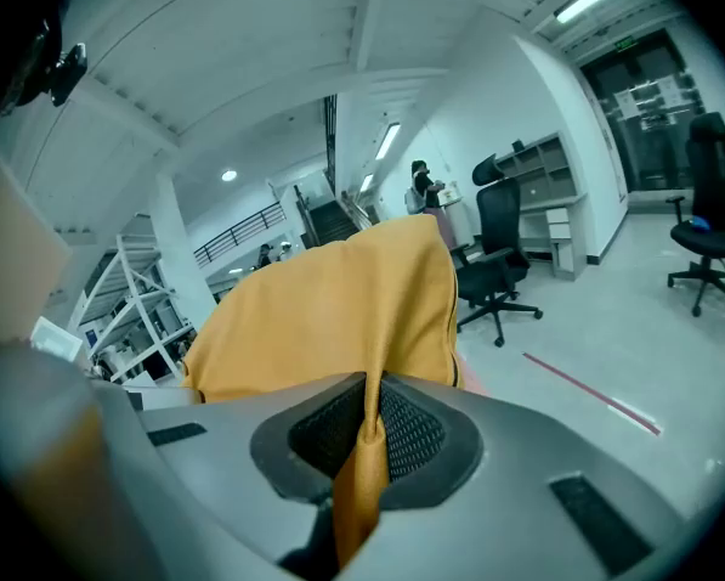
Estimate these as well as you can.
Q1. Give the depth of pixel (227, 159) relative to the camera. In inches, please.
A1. 172.7 in from the camera.

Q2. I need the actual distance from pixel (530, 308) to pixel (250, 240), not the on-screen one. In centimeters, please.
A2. Looks like 762.9 cm.

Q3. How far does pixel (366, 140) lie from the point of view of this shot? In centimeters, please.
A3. It's 291.1 cm away.

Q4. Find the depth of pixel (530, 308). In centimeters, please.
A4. Depth: 105.7 cm.

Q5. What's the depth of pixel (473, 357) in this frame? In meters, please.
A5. 1.104 m from the camera.

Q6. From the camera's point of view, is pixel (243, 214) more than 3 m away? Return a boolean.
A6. true

